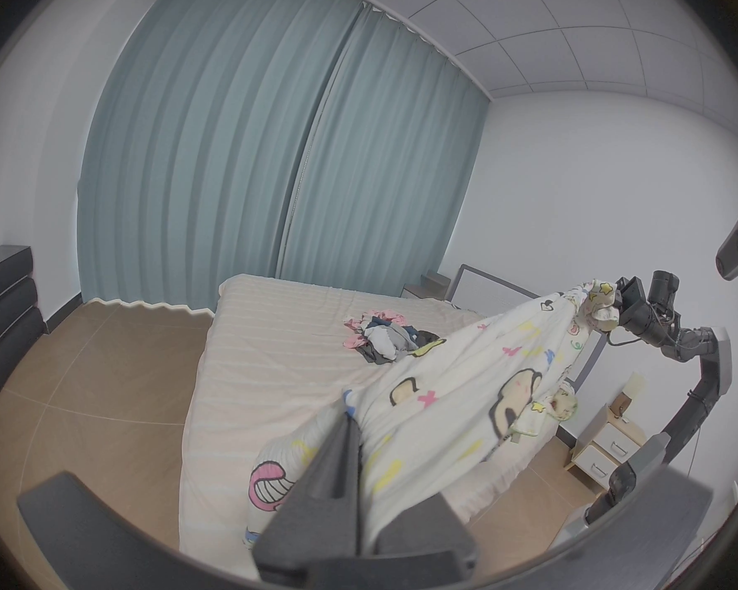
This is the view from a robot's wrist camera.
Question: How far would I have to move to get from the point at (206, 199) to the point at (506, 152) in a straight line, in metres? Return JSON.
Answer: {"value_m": 2.65}

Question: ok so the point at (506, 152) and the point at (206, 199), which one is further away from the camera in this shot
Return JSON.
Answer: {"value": "point at (506, 152)"}

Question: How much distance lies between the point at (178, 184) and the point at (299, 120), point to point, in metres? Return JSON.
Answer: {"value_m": 0.92}

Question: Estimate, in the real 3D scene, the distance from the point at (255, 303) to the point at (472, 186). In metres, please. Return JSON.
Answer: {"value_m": 2.36}

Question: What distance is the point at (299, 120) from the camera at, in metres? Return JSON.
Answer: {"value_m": 1.21}

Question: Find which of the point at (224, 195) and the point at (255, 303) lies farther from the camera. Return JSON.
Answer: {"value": "point at (224, 195)"}

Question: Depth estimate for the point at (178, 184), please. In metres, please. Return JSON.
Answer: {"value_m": 1.03}

